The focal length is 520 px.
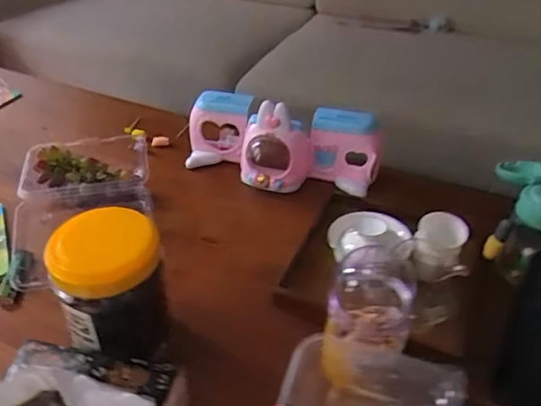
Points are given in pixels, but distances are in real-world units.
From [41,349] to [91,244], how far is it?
11.3 centimetres

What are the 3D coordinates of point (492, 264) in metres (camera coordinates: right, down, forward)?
(0.257, 0.071, 0.611)

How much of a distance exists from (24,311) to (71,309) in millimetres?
160

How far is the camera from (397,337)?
0.44 meters

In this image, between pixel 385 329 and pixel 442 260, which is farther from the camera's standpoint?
pixel 442 260

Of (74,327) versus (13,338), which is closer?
(74,327)

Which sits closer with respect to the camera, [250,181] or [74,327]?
[74,327]

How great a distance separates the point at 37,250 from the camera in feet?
2.06

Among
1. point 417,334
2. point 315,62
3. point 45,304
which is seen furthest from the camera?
point 315,62

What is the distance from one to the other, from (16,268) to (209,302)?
0.770ft

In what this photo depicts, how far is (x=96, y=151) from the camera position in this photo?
0.75 meters

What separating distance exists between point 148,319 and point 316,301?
175 mm

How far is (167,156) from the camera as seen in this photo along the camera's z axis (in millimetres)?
780

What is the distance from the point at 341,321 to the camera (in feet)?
1.52

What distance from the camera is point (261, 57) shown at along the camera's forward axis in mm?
1153

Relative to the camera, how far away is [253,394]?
493 millimetres

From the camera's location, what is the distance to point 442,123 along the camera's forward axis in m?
1.15

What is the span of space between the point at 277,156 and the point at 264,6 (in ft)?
2.27

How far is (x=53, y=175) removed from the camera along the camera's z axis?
0.69 meters

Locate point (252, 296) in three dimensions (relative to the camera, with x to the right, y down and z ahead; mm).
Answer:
(-20, 102, 561)

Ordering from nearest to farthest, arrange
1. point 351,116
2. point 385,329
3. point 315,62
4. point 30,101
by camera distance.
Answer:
1. point 385,329
2. point 351,116
3. point 30,101
4. point 315,62

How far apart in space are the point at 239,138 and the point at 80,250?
0.36 m

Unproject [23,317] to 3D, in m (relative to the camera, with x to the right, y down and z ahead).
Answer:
(-0.271, 0.125, 0.559)
